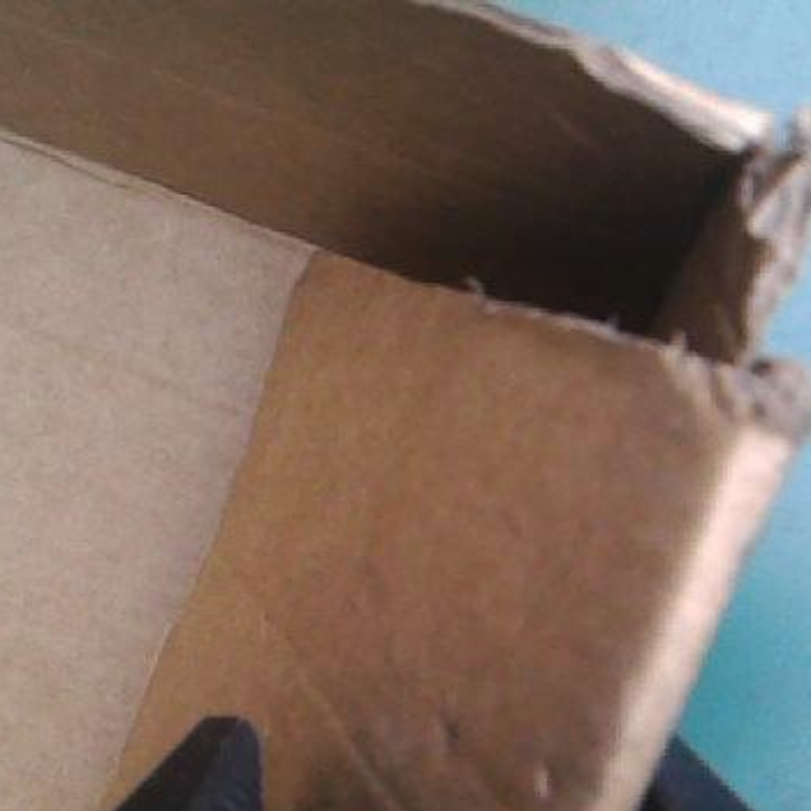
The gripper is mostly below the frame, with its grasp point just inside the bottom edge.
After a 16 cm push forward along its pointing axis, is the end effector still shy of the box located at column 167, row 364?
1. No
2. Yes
1
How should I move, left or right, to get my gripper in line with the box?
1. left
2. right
1
